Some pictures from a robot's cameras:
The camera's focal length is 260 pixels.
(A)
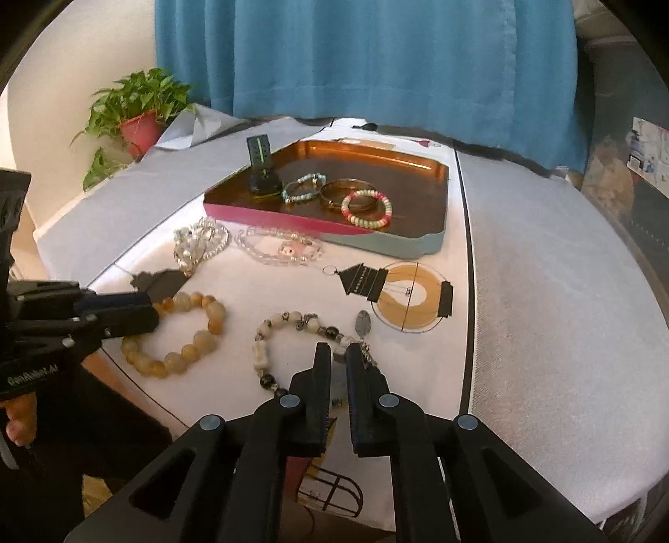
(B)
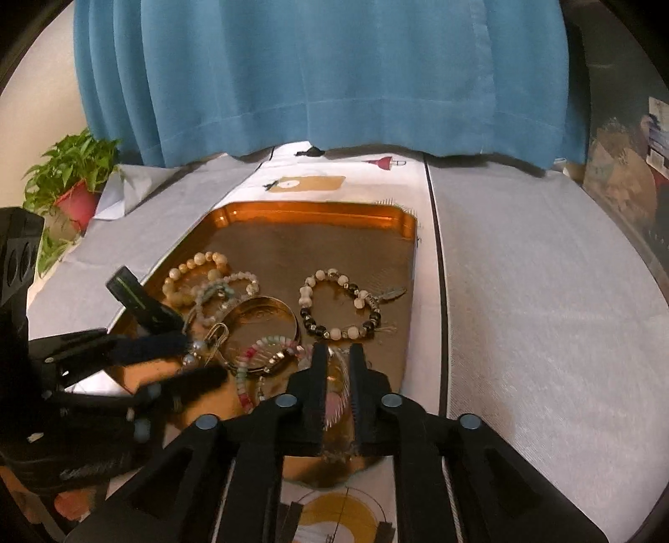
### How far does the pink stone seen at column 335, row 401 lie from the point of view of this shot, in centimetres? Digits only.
13.2

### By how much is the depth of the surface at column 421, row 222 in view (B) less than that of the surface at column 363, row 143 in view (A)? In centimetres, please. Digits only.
19.7

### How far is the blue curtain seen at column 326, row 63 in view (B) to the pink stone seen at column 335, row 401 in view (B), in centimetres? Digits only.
45.6

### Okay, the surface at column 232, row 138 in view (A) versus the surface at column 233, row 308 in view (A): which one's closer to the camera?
surface at column 233, row 308 in view (A)

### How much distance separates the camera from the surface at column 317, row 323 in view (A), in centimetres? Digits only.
14.5

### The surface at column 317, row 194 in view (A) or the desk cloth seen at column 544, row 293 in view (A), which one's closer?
desk cloth seen at column 544, row 293 in view (A)

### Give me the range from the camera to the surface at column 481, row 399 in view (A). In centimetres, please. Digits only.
11.1

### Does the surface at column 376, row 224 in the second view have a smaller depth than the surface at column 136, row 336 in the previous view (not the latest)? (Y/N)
N

